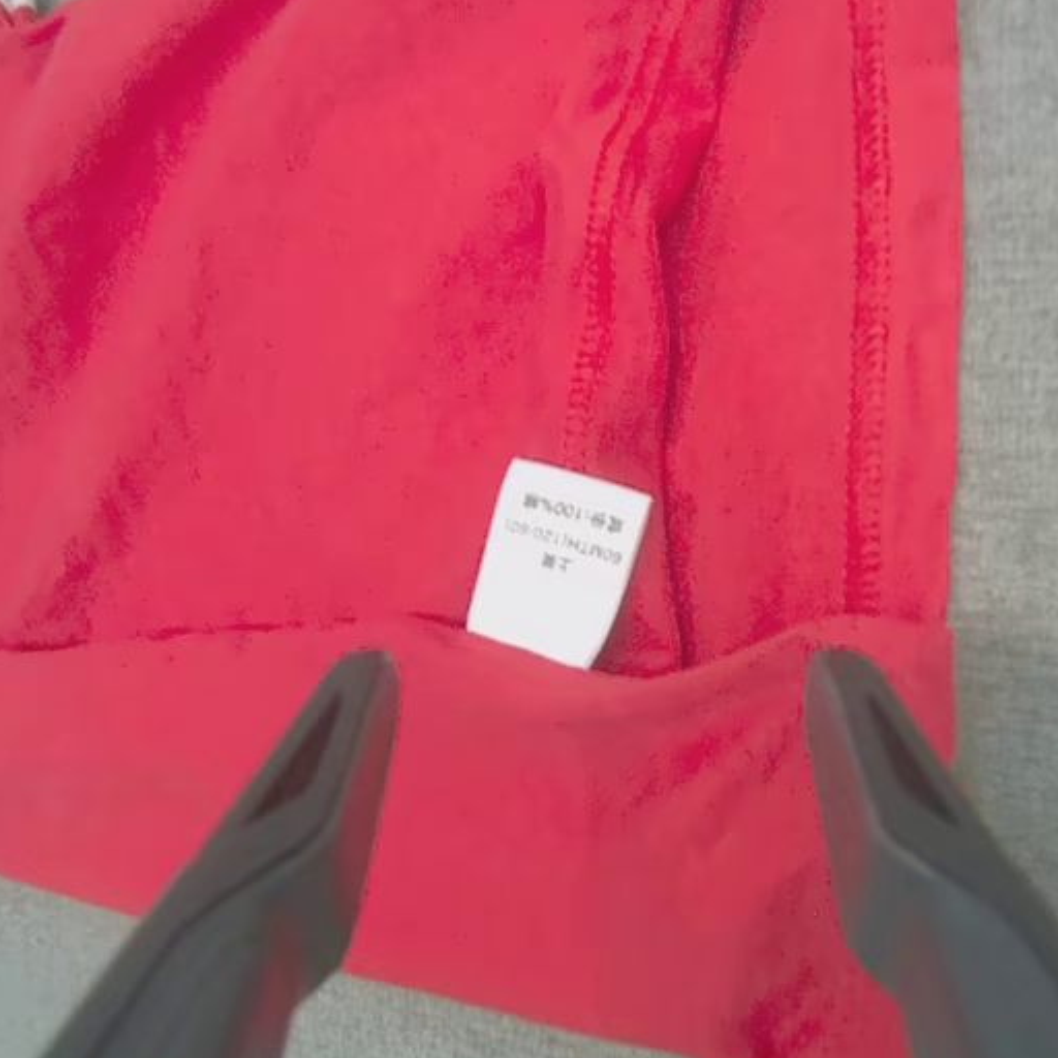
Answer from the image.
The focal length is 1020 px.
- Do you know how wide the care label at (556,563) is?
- 2.6 cm
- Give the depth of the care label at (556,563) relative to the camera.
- 17.0 cm
